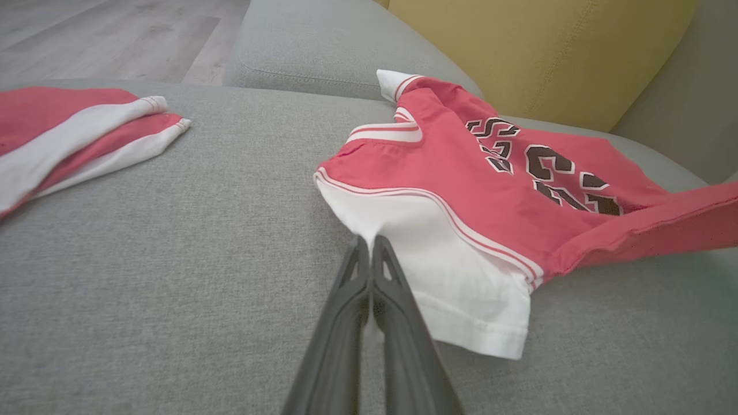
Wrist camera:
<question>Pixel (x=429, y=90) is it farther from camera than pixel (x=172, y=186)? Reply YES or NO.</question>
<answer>YES</answer>
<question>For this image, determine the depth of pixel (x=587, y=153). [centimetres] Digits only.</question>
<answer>29.3</answer>
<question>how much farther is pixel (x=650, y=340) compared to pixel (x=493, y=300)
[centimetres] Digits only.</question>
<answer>4.0</answer>
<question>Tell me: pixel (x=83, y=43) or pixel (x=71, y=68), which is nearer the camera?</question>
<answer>pixel (x=71, y=68)</answer>
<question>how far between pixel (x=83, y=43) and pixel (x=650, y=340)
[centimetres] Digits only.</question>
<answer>198.9</answer>
